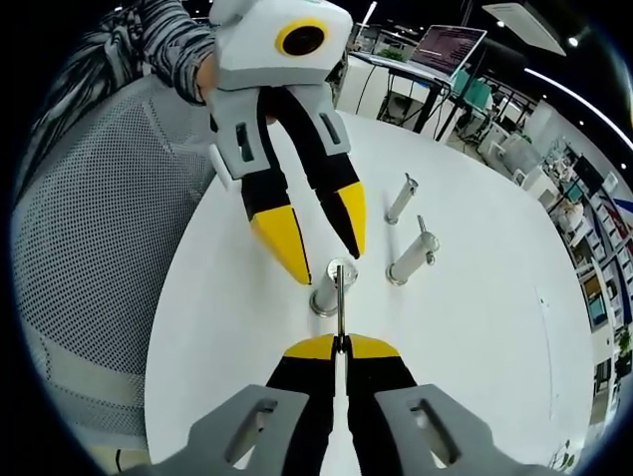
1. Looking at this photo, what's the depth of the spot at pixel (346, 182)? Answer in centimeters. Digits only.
13.2
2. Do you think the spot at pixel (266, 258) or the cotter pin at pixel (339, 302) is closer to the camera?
cotter pin at pixel (339, 302)
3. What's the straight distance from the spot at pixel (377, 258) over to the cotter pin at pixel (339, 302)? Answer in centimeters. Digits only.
10.5
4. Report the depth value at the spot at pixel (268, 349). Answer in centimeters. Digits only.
14.7
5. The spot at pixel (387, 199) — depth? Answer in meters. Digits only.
0.276
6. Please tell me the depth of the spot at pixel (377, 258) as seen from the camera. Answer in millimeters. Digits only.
214
